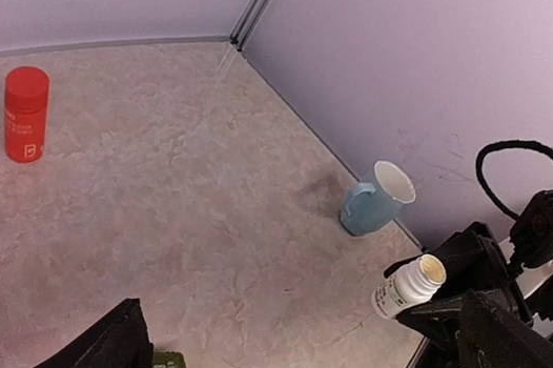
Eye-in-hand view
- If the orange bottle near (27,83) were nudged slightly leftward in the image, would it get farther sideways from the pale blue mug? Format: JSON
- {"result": "yes"}
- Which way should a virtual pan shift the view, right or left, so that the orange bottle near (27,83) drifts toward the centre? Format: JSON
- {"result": "left"}
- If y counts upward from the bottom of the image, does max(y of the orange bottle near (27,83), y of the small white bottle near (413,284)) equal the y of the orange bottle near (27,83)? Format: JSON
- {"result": "yes"}
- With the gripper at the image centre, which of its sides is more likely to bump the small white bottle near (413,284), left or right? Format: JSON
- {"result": "right"}
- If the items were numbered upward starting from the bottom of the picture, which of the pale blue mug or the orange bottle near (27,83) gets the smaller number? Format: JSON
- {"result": "the pale blue mug"}
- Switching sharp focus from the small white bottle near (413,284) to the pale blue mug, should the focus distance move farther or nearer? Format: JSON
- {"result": "farther"}
